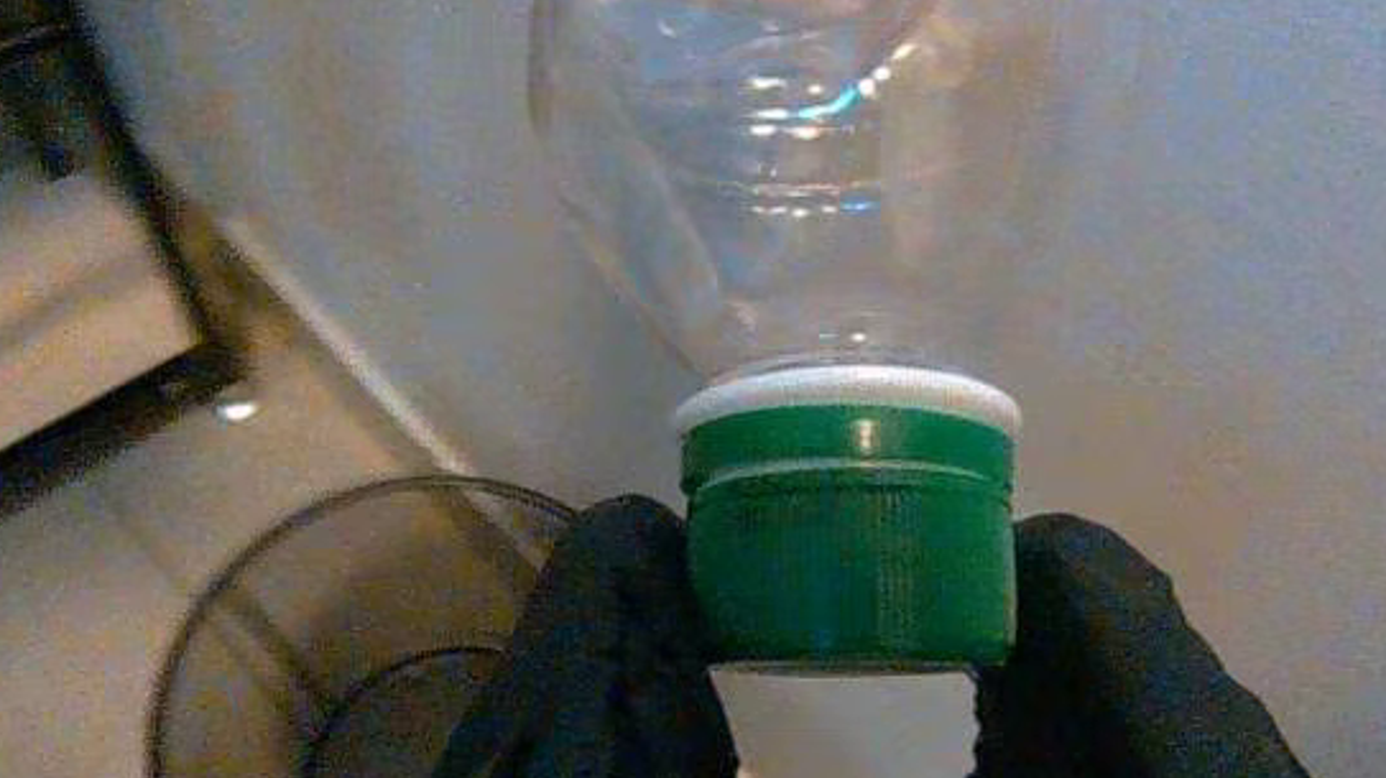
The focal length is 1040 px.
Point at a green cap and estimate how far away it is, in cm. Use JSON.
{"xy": [851, 524], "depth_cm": 7.6}
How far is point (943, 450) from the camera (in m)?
0.079
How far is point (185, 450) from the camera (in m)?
0.869
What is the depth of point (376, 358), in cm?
75.9
